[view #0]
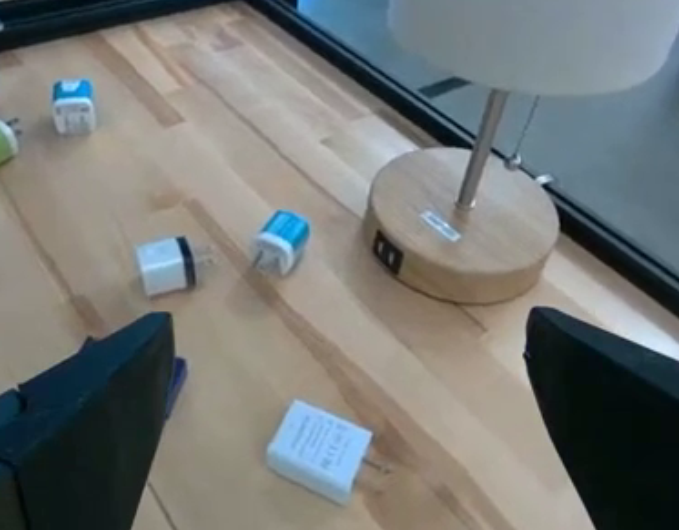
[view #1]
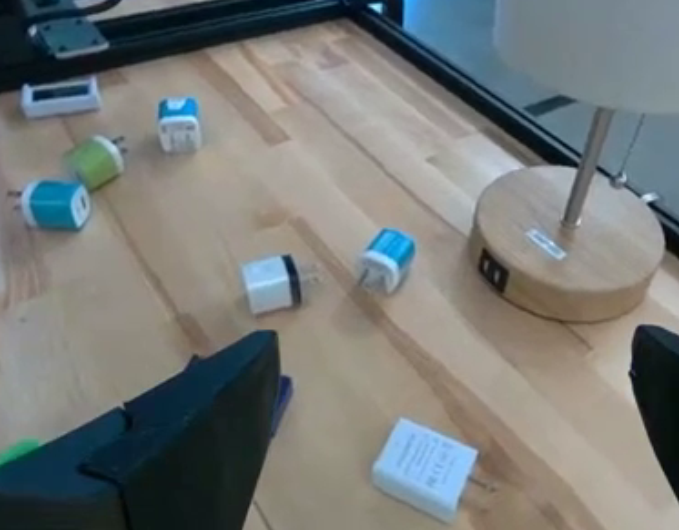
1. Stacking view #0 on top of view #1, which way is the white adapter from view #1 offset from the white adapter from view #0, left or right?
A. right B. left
A. right
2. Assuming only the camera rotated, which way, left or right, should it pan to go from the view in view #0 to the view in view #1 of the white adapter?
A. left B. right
A. left
